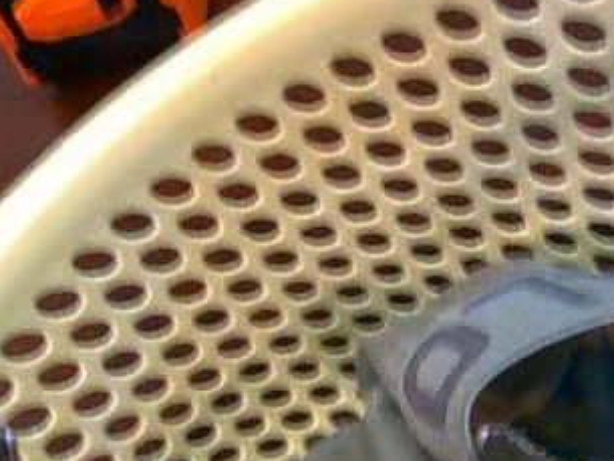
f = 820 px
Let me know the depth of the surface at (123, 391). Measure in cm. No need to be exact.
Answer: 20 cm.
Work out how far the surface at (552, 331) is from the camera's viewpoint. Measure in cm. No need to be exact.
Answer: 17 cm.
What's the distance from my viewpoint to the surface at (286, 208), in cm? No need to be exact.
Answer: 20 cm.
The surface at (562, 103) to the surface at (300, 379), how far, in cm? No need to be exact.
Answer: 10 cm.
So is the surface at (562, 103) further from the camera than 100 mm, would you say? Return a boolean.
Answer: True
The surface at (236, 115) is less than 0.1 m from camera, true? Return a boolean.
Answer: False
